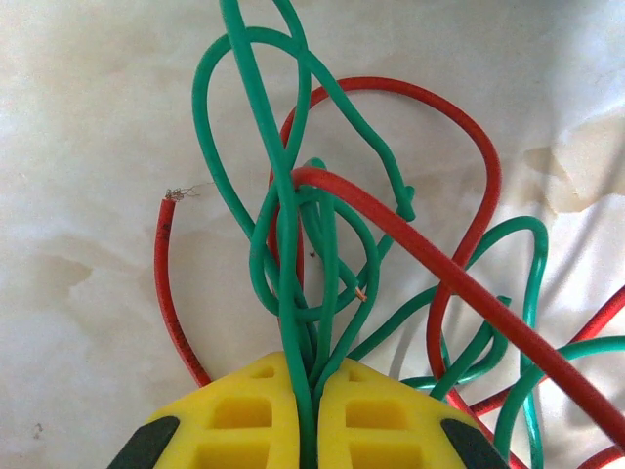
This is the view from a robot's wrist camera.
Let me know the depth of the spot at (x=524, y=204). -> Maybe 4.3 in.
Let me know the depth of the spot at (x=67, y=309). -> Maybe 3.8 in.
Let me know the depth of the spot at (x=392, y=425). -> Maybe 2.8 in.
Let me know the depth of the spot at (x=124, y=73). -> Maybe 3.8 in.
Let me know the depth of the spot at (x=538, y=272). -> Maybe 4.3 in.
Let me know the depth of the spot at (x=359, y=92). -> Maybe 4.1 in.
